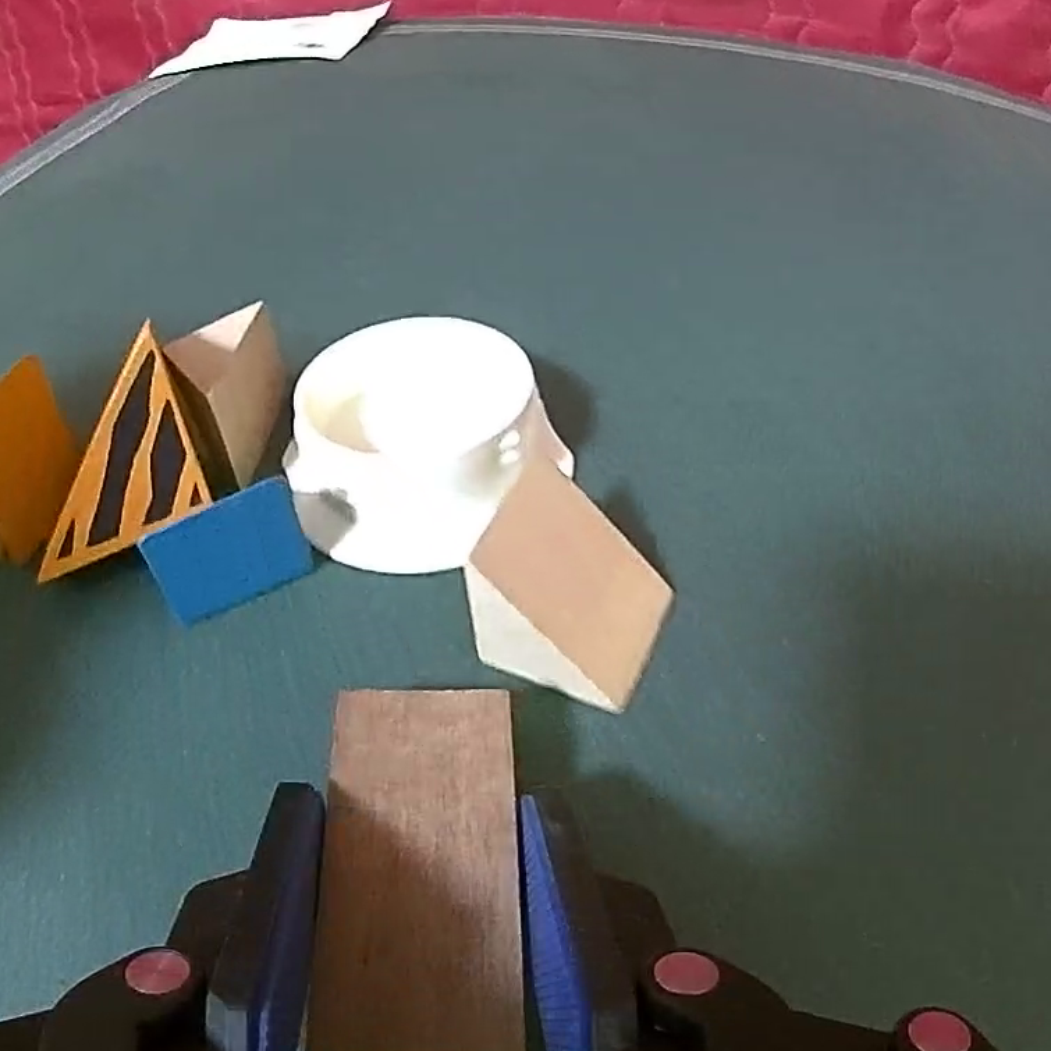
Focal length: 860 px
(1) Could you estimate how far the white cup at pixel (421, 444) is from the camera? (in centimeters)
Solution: 16.2 centimeters
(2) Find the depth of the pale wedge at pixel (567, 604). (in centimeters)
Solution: 14.6 centimeters
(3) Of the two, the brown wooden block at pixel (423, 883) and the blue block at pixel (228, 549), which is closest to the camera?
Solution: the brown wooden block
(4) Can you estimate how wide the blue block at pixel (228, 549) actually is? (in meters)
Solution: 0.030 meters
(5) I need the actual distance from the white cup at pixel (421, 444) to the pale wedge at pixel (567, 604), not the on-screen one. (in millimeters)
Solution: 42 millimeters
